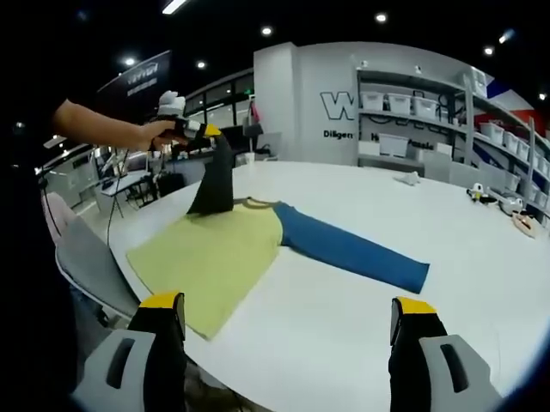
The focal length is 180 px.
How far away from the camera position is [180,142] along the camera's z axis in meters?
0.39

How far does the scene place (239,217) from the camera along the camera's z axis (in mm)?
502

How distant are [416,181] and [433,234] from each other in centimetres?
49.9

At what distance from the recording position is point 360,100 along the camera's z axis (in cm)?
197.1

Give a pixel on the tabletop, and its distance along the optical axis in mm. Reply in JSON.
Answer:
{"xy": [361, 327], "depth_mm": 195}

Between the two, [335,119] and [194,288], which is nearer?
[194,288]

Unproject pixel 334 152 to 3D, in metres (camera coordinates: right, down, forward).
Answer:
(0.766, -0.968, 2.621)

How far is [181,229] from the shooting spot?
1.498 ft

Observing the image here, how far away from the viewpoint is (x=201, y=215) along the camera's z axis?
20.65 inches

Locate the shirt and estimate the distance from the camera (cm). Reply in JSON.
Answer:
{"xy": [206, 258], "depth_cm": 34.6}

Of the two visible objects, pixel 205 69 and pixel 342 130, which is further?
pixel 205 69

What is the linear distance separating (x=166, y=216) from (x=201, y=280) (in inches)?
15.44

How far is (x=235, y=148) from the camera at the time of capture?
276.7 centimetres

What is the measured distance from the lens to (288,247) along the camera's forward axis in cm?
37.5

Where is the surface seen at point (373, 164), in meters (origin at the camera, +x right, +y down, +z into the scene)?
(1.268, -0.729, 2.328)

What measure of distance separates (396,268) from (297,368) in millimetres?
246

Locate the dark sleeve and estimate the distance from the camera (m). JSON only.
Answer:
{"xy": [215, 182], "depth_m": 0.489}

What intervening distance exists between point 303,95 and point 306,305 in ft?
9.77

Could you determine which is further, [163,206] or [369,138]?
[369,138]

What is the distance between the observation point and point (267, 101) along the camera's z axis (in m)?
2.46
